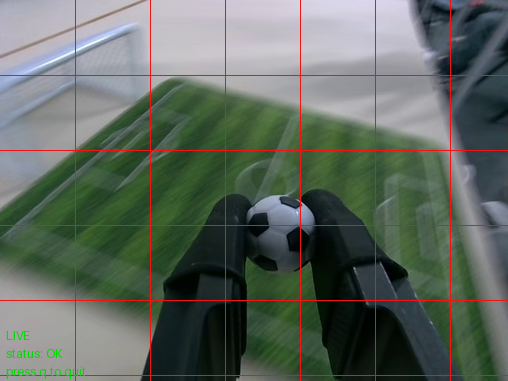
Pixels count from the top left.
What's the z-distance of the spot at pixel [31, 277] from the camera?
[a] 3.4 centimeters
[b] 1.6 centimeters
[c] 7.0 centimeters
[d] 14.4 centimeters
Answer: d
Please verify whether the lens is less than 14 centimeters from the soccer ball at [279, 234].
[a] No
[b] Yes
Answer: b
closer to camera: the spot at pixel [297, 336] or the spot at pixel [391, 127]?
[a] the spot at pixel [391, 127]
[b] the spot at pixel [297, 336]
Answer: b
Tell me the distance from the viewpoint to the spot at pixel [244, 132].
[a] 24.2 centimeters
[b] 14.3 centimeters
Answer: a
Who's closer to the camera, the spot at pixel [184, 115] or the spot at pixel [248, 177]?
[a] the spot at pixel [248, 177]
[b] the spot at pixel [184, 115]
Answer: a
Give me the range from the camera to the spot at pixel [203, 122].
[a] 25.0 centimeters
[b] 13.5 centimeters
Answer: a
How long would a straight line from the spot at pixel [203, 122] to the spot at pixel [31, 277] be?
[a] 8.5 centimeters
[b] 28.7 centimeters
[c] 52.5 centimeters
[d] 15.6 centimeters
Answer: d
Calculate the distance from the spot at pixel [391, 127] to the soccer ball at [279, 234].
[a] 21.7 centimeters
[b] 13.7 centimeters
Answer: a
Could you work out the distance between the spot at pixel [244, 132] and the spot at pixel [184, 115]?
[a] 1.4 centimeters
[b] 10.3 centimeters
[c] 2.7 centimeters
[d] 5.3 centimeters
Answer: d
